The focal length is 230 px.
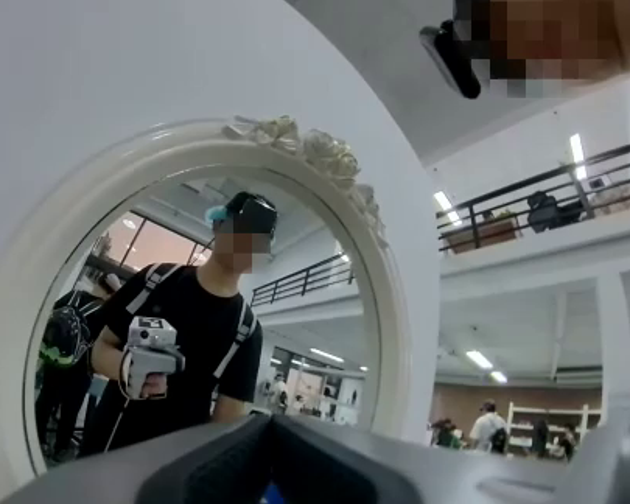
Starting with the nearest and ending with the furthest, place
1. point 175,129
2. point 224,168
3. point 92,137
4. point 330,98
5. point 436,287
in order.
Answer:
point 92,137 → point 175,129 → point 224,168 → point 330,98 → point 436,287

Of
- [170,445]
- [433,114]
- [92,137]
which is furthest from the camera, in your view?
[433,114]

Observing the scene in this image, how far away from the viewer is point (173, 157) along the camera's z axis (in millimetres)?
214

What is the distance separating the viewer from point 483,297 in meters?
2.27

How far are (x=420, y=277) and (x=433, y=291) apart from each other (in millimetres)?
94

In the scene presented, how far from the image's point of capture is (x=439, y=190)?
15.864 feet

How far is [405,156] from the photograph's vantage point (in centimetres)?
77.8

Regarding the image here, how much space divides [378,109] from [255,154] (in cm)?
65.5

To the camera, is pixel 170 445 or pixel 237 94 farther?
pixel 237 94

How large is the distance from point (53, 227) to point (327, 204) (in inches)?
13.89

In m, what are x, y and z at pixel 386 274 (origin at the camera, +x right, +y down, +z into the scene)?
(0.118, 0.035, 0.391)

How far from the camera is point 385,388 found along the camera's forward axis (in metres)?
0.35

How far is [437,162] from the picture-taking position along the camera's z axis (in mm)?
4089

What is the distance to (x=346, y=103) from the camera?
0.59 metres

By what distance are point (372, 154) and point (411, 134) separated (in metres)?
4.21

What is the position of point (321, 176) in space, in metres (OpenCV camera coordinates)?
(0.011, -0.112, 0.353)

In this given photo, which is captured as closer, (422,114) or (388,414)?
(388,414)

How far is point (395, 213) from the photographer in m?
0.56

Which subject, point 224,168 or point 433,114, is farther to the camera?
point 433,114

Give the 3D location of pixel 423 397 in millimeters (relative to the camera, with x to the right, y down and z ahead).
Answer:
(262, 314, 461)

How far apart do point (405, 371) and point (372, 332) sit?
3.36 inches

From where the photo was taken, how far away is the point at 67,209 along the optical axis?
0.431ft

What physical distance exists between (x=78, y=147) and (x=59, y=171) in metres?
0.03
